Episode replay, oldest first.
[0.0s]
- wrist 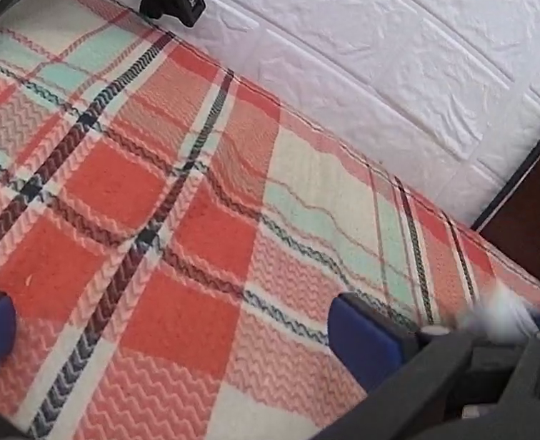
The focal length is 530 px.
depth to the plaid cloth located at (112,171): 7.6in
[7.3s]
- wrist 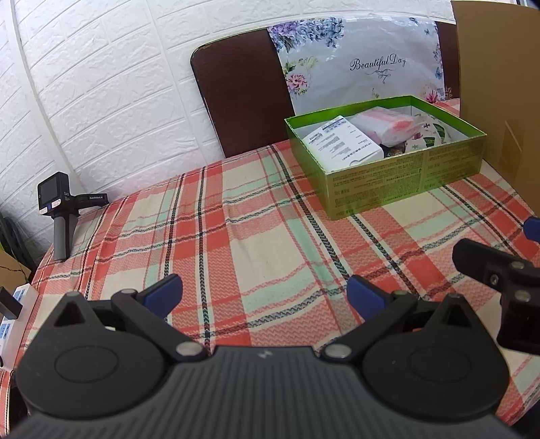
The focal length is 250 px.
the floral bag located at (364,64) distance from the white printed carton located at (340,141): 12.8in
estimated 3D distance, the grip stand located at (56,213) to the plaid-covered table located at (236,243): 16.0in
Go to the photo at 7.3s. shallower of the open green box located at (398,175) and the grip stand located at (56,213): the open green box
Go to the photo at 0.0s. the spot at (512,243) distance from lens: 17.1in
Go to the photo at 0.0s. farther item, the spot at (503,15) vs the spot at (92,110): the spot at (503,15)
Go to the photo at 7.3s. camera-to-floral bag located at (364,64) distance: 17.9in
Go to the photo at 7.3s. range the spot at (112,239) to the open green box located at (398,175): 17.7in
